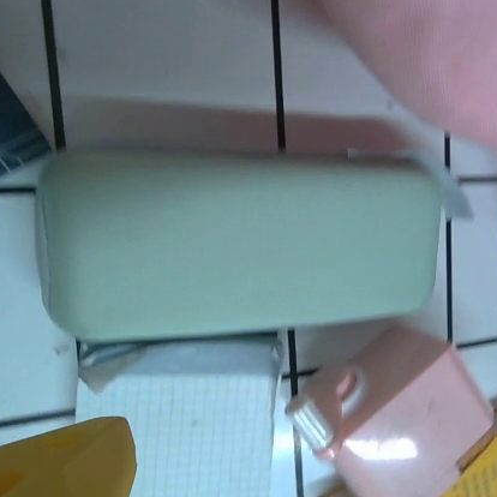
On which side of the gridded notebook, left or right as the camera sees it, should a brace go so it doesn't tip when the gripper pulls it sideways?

right

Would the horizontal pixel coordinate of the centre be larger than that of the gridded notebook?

yes

